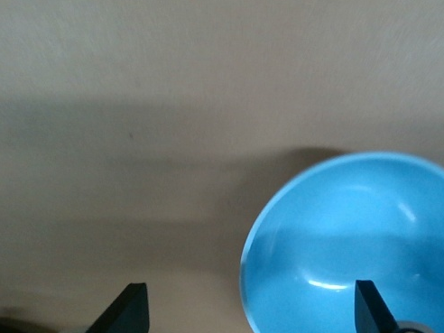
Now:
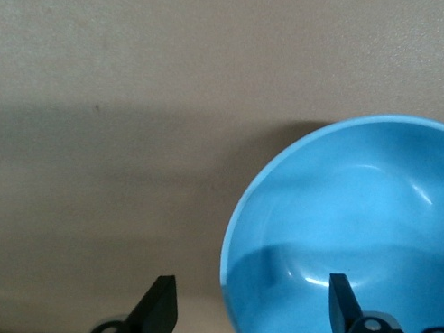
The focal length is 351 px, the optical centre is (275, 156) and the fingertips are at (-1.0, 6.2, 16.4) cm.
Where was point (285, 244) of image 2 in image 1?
[292, 250]
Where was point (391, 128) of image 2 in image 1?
[379, 161]
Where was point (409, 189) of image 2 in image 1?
[395, 207]
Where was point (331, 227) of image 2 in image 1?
[330, 237]
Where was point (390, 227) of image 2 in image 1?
[380, 236]
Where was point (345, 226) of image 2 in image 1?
[342, 235]
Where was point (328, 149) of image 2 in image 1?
[331, 176]
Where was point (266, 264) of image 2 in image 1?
[274, 268]
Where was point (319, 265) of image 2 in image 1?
[319, 269]
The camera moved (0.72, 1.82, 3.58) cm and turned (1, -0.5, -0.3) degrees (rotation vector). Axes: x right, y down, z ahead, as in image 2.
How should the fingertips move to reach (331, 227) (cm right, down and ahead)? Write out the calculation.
In image 1: (330, 237)
Lens distortion: small
With the camera's turn undone = (330, 237) rotated by (-1, 0.5, 0.3) degrees = (333, 244)
Shift in y = 244 - 227 = 17 px
Pixels from centre = 244 - 156 = 88 px
Depth = (focal length * move down - pixels from centre * move ahead) / shift = (351 * 1.82 - 88 * 3.58) / 17 = (638.82 - 315.04) / 17 = 323.78 / 17 = 19.0 cm
Right of the camera = (x - centre x) * depth / focal length = (331 - 275) * 19.0 / 351 = 3.0 cm
Down from the camera = (y - centre y) * depth / focal length = (227 - 156) * 19.0 / 351 = 3.8 cm
From the fingertips = (right, down, depth) - fingertips = (3.0, 3.8, 19.0) - (-1.0, 6.2, 16.4) = (4.0, -2.4, 2.6) cm
Is that point where the fingertips would close? no
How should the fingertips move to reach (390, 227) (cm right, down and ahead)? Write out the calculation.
In image 1: (380, 236)
Lens distortion: small
With the camera's turn undone = (380, 236) rotated by (-1, 0.5, 0.3) degrees = (383, 243)
Shift in y = 243 - 227 = 16 px
Pixels from centre = 243 - 156 = 87 px
Depth = (focal length * move down - pixels from centre * move ahead) / shift = (351 * 1.82 - 87 * 3.58) / 16 = (638.82 - 311.46) / 16 = 327.36 / 16 = 20.5 cm
Right of the camera = (x - centre x) * depth / focal length = (390 - 275) * 20.5 / 351 = 6.7 cm
Down from the camera = (y - centre y) * depth / focal length = (227 - 156) * 20.5 / 351 = 4.1 cm
From the fingertips = (right, down, depth) - fingertips = (6.7, 4.1, 20.5) - (-1.0, 6.2, 16.4) = (7.7, -2.1, 4.1) cm
Is that point where the fingertips would close? no
